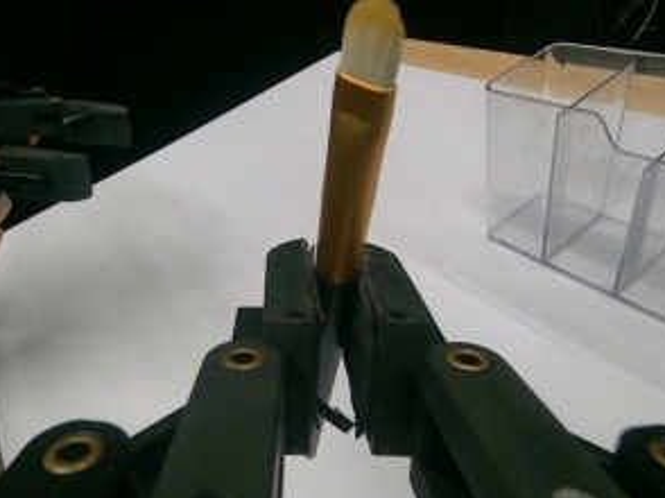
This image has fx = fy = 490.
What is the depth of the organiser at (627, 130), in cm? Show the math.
True span: about 12.5 cm
Edges: (627, 50), (627, 302)
Span in the image = 302 - 50 = 252 px
Distance = focal length * true span / span in the image = 490 * 12.5 / 252 = 24.3 cm
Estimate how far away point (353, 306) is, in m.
0.095
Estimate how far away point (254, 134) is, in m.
0.511
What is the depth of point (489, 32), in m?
1.381
